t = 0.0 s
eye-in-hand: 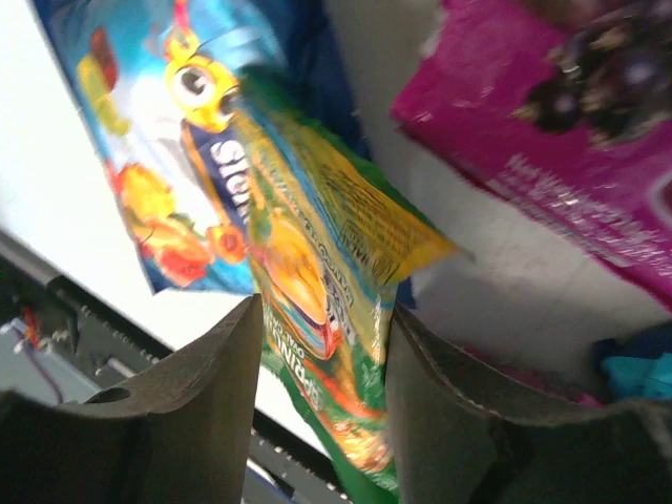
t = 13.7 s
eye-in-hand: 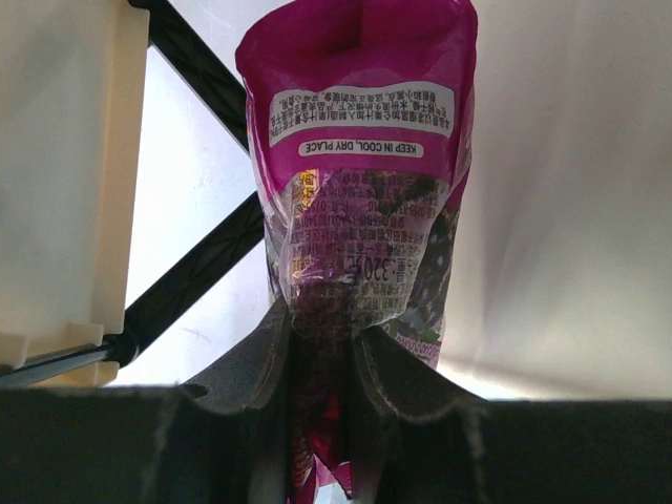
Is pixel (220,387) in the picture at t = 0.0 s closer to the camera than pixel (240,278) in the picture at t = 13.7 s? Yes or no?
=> Yes.
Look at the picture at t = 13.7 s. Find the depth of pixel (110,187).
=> 10.3 inches.
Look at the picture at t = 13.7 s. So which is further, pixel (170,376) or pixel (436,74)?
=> Pixel (170,376).
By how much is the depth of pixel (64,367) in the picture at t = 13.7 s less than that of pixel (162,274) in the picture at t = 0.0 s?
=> 4.4 inches.
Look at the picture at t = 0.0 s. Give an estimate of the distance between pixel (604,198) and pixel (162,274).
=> 10.3 inches.
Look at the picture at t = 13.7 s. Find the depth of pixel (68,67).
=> 8.6 inches.
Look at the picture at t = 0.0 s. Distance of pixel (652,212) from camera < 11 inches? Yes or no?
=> Yes.
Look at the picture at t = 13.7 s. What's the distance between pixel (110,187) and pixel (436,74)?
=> 8.7 inches.
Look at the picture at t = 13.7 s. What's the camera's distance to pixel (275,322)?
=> 4.5 inches.
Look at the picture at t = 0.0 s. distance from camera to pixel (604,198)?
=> 5.0 inches.
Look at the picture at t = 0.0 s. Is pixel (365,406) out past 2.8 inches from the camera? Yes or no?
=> Yes.
